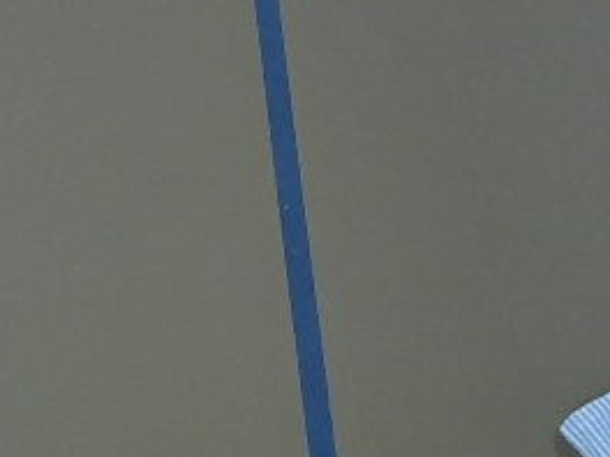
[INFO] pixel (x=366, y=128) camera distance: 43.5 cm
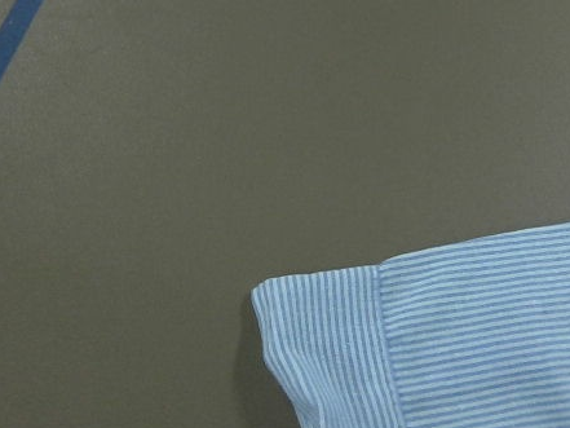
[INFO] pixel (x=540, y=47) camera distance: 24.2 cm
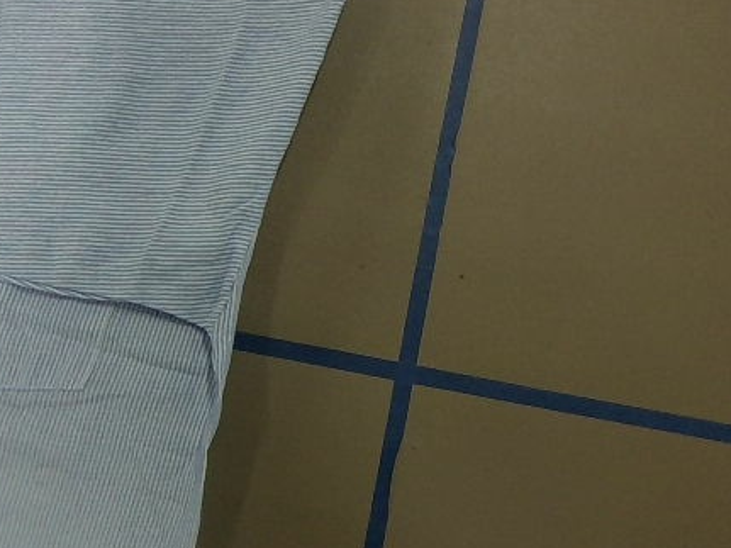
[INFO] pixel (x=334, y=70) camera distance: 43.9 cm
